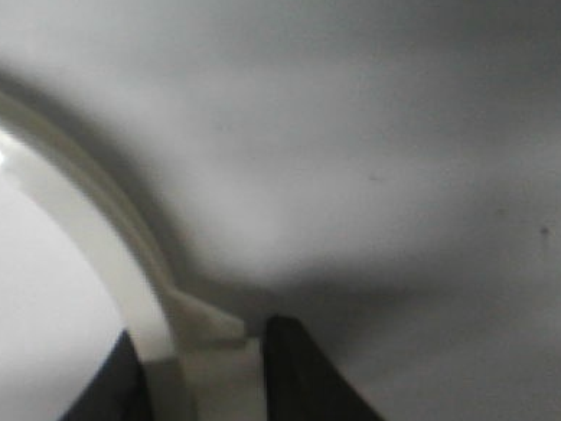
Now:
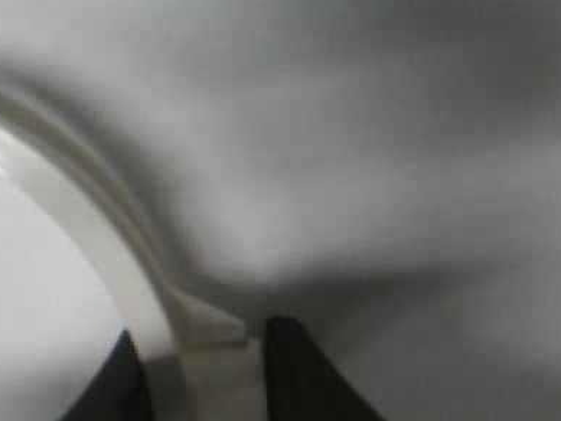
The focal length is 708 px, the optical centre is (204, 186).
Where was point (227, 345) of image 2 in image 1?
moved
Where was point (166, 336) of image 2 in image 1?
moved
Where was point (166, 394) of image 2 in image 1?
on the gripper
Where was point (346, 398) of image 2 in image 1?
on the gripper
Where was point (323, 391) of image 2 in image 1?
on the gripper
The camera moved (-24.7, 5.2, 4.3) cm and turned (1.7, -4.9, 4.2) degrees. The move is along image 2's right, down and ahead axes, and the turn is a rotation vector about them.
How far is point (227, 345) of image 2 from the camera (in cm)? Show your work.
Same point in image 1: it moved, so can't triangulate
Depth ≈ 11.2 cm
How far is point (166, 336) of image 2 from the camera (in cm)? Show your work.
Same point in image 1: it moved, so can't triangulate
Depth ≈ 10.1 cm
